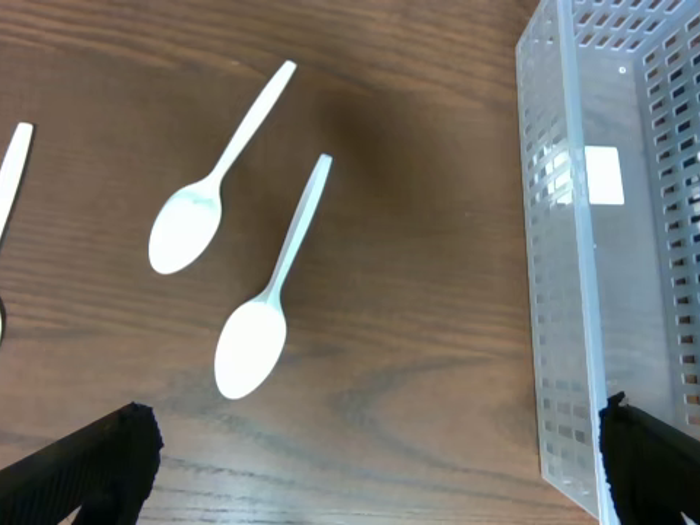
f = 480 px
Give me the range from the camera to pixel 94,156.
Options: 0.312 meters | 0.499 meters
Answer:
0.312 meters
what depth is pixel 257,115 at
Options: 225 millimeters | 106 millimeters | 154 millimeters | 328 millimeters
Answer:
328 millimeters
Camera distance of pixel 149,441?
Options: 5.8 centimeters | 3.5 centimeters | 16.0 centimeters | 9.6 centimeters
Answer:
9.6 centimeters
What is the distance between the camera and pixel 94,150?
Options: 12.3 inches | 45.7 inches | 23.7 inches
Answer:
12.3 inches
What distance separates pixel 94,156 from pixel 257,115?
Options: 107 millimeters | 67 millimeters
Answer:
107 millimeters
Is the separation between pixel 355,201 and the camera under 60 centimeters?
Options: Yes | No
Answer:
Yes
